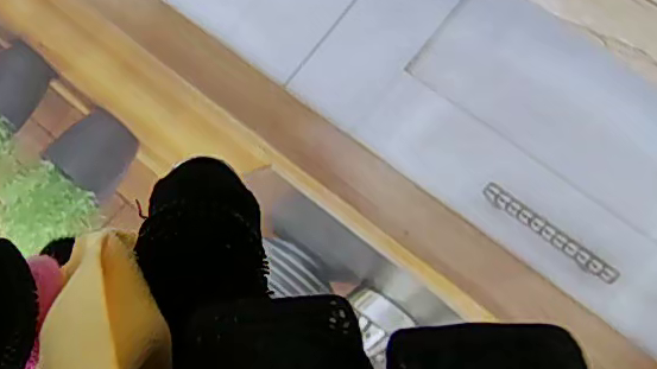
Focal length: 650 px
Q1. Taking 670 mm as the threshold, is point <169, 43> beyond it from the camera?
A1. no

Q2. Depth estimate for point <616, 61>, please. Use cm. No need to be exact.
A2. Roughly 39 cm from the viewpoint.

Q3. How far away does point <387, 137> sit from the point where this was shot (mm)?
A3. Around 396 mm.

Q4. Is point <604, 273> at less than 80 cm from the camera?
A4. yes

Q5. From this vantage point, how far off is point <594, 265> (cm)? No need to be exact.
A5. About 38 cm from the camera.

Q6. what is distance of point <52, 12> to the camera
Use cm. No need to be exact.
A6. It's roughly 43 cm from the lens.

